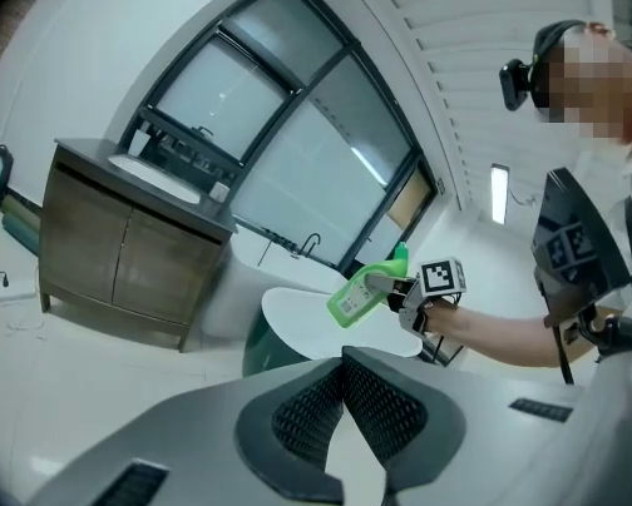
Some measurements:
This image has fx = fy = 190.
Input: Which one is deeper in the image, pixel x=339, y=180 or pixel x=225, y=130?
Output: Pixel x=339, y=180.
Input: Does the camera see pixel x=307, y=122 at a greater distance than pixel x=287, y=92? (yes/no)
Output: Yes.
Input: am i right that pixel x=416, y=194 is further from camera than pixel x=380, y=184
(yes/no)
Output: Yes.
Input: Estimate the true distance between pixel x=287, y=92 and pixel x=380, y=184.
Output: 4.8 feet.
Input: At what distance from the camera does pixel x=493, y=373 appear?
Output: 5.7 feet.
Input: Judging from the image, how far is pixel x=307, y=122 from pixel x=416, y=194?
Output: 6.4 feet.
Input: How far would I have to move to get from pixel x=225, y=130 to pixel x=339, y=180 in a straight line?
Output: 3.8 feet.
